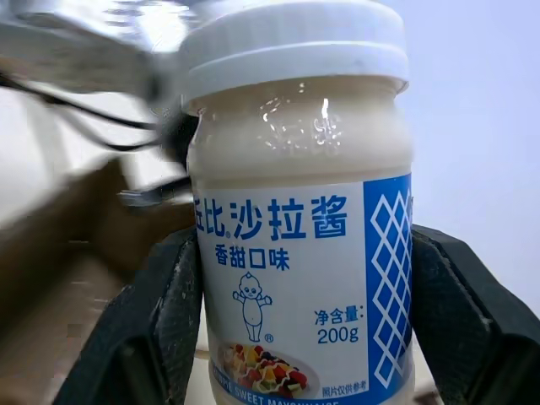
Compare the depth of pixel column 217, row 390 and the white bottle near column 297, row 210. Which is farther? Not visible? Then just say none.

Pixel column 217, row 390.

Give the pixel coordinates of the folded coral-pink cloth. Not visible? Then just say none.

none

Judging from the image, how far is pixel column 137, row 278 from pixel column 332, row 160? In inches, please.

Approx. 2 inches.

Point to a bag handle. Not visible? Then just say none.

none

